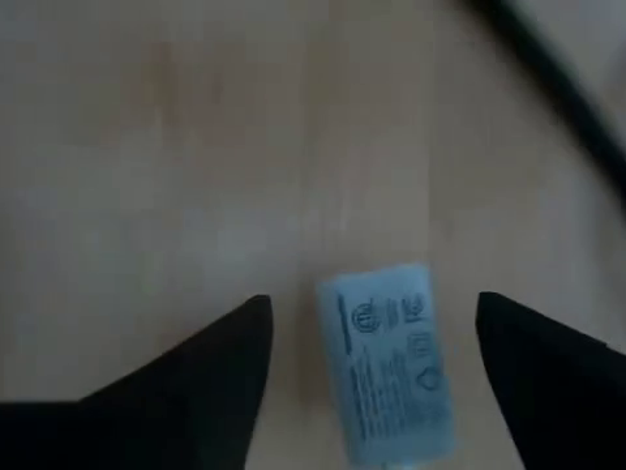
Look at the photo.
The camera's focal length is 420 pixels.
Query: Compute the norm of the vector from the spot at pixel x=333, y=133 to the spot at pixel x=283, y=371. Measure in millimetres. Tell me briefly.
Result: Close to 79 millimeters.
Query: Measure how far the spot at pixel x=179, y=359 and the spot at pixel x=44, y=115 are from each other. Measure in millimetres. Tell me briefly.
Result: ~111 millimeters
Query: Figure out whether the spot at pixel x=333, y=133 or the spot at pixel x=179, y=359 is nearer the camera. Tell me briefly.
Result: The nearer one is the spot at pixel x=179, y=359.
Query: What is the distance between the spot at pixel x=26, y=345 and the spot at pixel x=98, y=95, measured point to point, in millimetres? Tell me briefly.
Result: ~81 millimeters
Query: What's the depth of the spot at pixel x=98, y=95 in this frame, in millimetres? Tell me briefly.
Result: It's roughly 140 millimeters from the lens.
